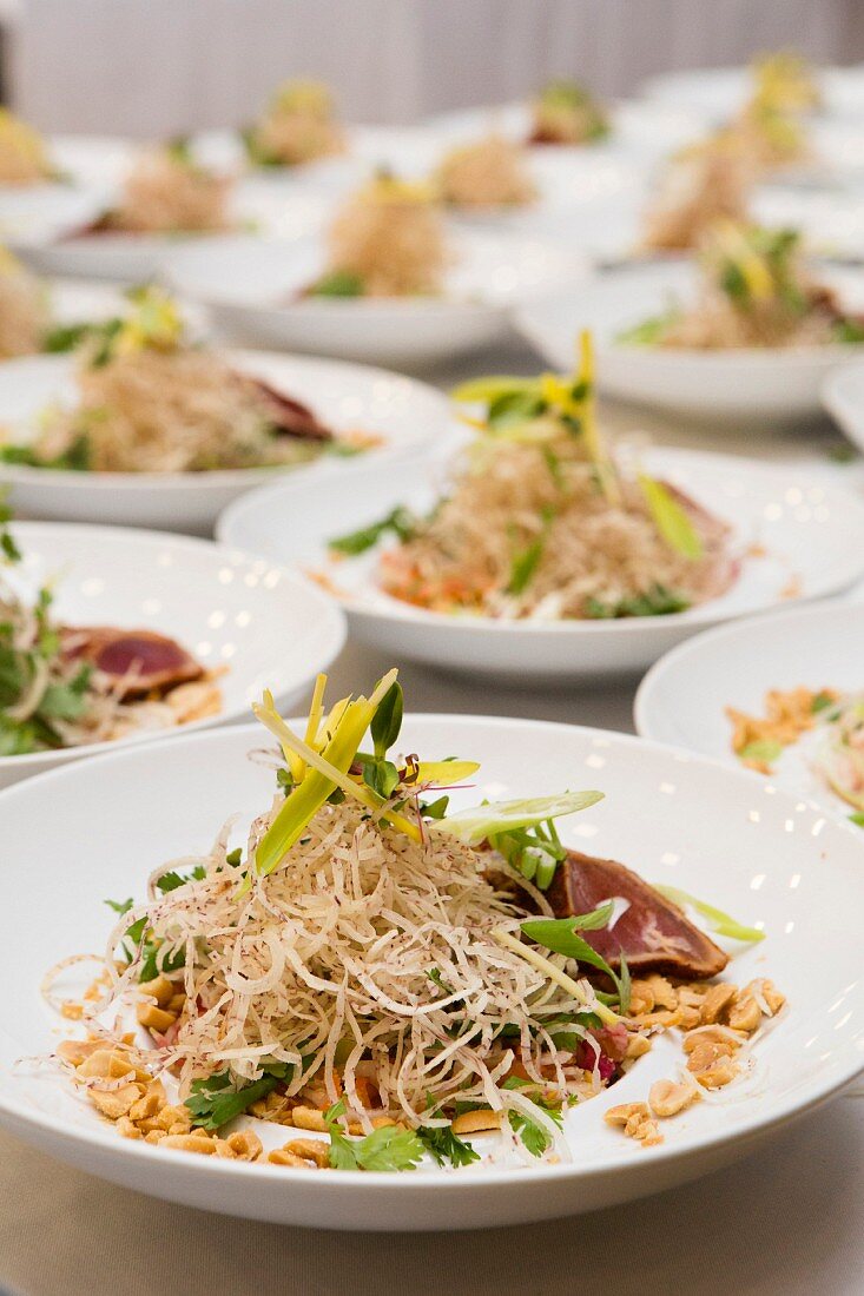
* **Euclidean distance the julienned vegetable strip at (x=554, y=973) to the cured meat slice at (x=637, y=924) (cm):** 4.4
